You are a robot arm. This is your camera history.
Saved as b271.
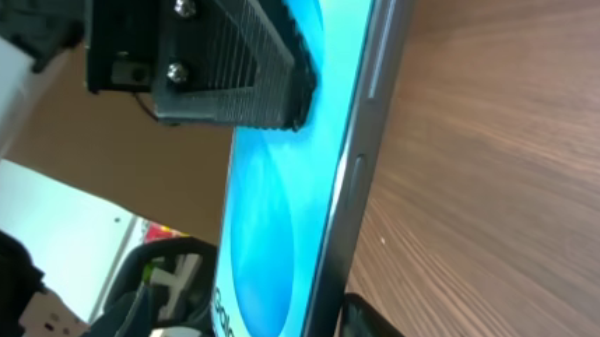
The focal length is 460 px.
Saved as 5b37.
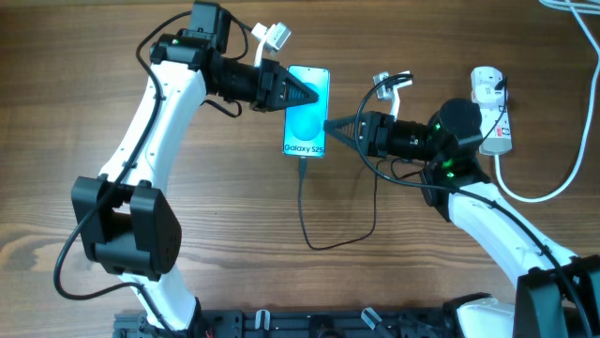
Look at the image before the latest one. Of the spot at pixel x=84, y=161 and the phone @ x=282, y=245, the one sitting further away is the spot at pixel x=84, y=161.
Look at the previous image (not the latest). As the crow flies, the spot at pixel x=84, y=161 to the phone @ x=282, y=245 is 829 millimeters.
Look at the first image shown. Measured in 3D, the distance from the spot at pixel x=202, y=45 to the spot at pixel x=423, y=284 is 393 millimeters.
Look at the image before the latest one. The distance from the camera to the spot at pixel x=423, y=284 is 467 millimeters.
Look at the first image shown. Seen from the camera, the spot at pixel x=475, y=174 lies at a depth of 460 millimeters.
